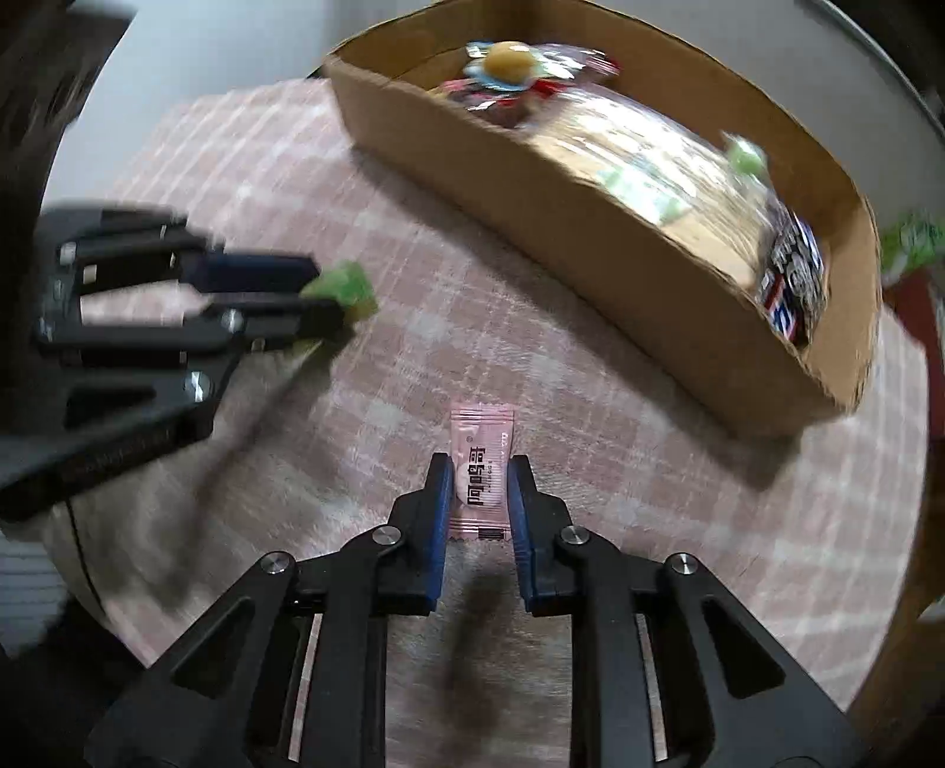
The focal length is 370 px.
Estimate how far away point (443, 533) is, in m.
0.083
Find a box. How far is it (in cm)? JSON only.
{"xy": [661, 294], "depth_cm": 9.1}
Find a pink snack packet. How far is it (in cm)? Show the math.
Pixel: (480, 430)
Edges: (479, 538), (482, 403)
Apparent size = sqrt((482 - 479)^2 + (538 - 403)^2) = 135 px
Real size: about 4.5 cm
Depth = focal length * real size / apparent size = 370 * 4.5 / 135 = 12.3 cm
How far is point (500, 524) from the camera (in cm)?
11.2
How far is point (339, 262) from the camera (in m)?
0.134
